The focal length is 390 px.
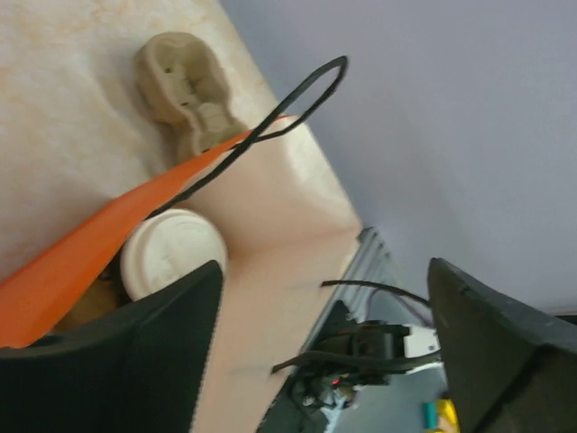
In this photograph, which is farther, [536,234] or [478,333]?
[536,234]

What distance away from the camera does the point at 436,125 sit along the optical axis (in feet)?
2.175

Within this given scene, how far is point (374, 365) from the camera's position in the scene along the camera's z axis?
1.711 ft

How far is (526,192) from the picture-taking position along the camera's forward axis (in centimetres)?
64.5

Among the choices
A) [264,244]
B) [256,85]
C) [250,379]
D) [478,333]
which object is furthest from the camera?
[256,85]

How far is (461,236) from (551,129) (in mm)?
263

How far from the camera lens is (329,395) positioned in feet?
2.007

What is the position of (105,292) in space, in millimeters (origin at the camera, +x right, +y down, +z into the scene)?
(-174, 73, 389)

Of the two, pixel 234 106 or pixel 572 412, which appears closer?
pixel 572 412

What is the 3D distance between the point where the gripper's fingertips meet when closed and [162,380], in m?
0.071

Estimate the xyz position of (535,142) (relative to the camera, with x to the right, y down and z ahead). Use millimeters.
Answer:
(404, -121, 596)

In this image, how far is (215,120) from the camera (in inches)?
19.50

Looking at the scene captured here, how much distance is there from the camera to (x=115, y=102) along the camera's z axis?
0.486 meters

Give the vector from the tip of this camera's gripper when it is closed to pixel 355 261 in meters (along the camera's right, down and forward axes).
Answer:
(0.123, 0.071, 0.632)

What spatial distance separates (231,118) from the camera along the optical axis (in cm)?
52.0

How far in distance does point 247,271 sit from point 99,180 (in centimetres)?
21.0

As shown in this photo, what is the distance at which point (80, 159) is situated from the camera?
44.0 centimetres

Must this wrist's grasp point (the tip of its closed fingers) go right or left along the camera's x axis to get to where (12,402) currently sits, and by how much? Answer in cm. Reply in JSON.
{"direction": "left", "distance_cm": 5.1}

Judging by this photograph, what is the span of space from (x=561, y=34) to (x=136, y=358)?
2.161 ft

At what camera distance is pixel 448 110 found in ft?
2.099

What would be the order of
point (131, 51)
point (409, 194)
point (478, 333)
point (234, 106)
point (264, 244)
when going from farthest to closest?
1. point (409, 194)
2. point (234, 106)
3. point (131, 51)
4. point (264, 244)
5. point (478, 333)

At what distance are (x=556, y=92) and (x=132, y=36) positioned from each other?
1.993 ft

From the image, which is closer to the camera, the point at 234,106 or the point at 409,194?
the point at 234,106

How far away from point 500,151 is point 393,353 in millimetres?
385

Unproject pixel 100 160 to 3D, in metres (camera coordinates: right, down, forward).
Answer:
(-0.209, -0.063, 0.455)

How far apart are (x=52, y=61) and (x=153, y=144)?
13.2 centimetres

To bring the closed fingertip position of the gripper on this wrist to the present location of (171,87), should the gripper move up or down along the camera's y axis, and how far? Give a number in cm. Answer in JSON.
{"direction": "up", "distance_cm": 16.8}
